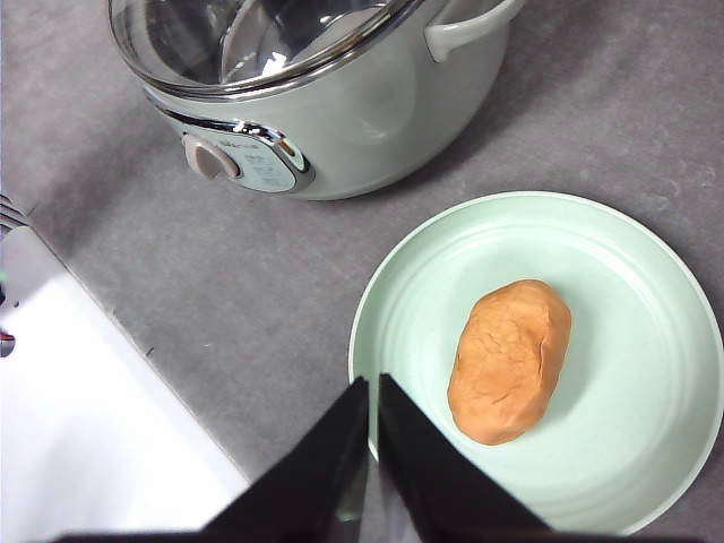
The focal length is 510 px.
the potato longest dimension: 9.3 cm
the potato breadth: 5.5 cm
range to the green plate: 29.5 cm
